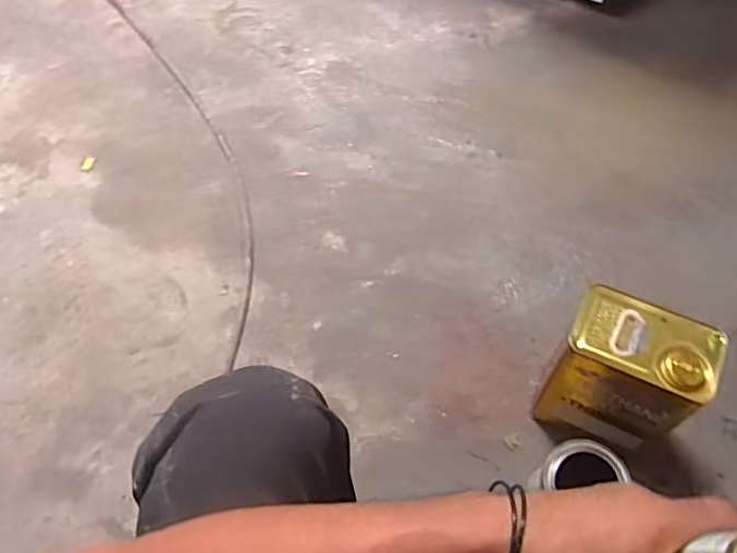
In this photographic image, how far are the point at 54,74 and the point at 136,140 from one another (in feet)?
0.917

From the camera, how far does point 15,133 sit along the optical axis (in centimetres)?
122.8

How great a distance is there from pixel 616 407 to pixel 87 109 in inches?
44.16

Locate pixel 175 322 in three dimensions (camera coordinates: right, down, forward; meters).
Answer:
(-0.317, 0.076, 1.009)

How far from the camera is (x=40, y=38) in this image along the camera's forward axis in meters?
1.337

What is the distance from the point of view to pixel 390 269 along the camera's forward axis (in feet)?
3.409

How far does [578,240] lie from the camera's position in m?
1.030

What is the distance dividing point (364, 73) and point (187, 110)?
0.367 m

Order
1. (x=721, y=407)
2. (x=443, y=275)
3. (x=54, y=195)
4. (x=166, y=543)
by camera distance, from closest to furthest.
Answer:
(x=166, y=543), (x=721, y=407), (x=443, y=275), (x=54, y=195)

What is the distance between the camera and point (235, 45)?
131.2 centimetres

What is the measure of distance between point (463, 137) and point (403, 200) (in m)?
0.190

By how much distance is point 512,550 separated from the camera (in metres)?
0.343

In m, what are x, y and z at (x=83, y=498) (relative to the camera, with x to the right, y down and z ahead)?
(-0.409, 0.318, 0.882)

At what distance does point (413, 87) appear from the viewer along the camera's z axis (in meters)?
1.250

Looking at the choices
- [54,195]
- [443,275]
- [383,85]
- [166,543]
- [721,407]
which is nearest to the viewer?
[166,543]

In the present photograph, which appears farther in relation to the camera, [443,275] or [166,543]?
[443,275]

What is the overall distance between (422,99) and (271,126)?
1.013 feet

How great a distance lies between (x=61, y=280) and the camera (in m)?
1.054

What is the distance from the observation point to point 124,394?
3.132 feet

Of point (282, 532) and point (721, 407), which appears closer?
point (282, 532)

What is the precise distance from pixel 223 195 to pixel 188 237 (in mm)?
102

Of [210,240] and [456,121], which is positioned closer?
[210,240]

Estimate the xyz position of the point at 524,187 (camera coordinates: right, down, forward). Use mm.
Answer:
(284, -162, 1106)
